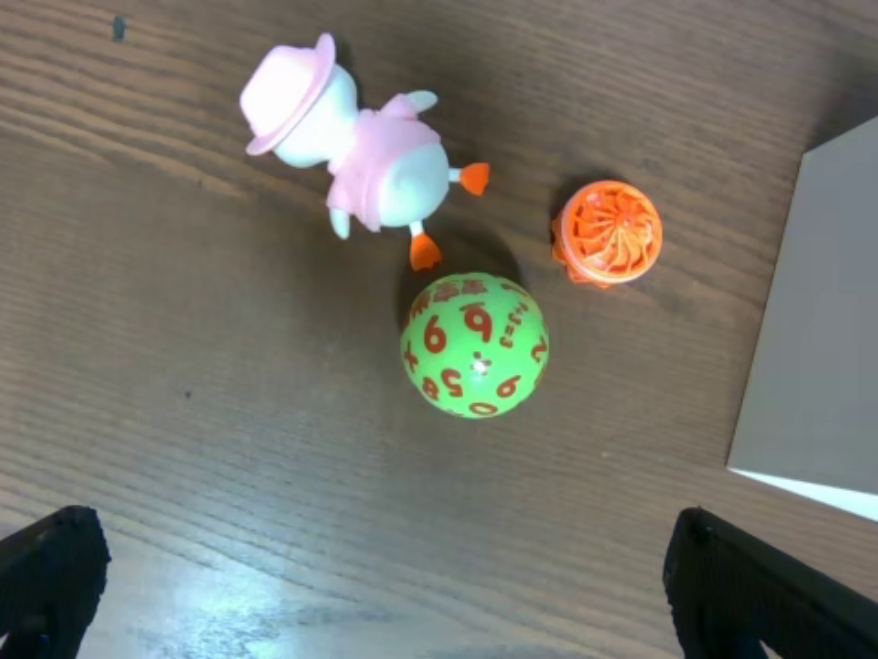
* **closest to fingertips between the green ball at [474, 341] and the orange toy at [610, 231]:** The green ball.
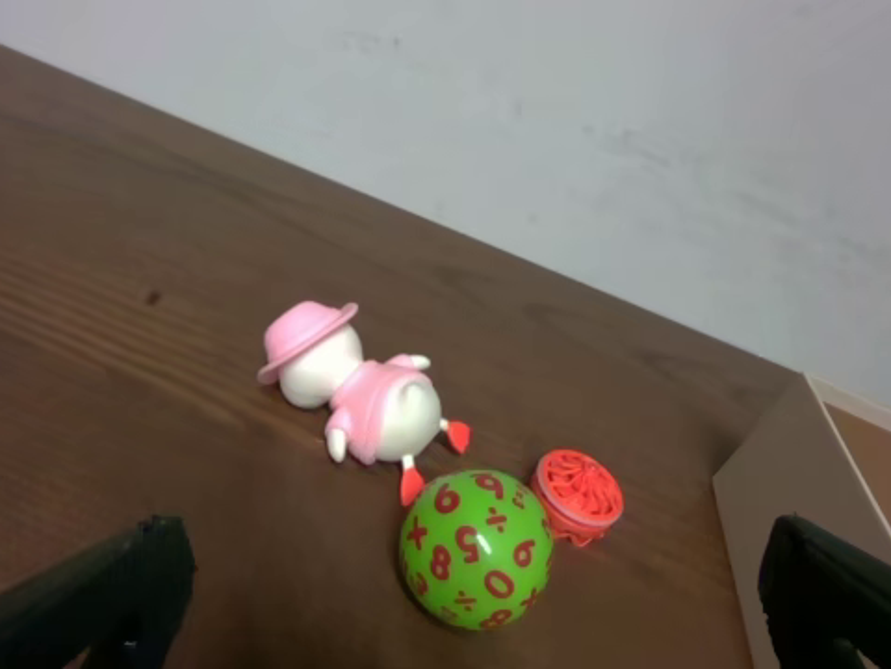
* **closest to fingertips between the orange toy at [576, 485] and the green ball at [476, 539]:** The green ball.
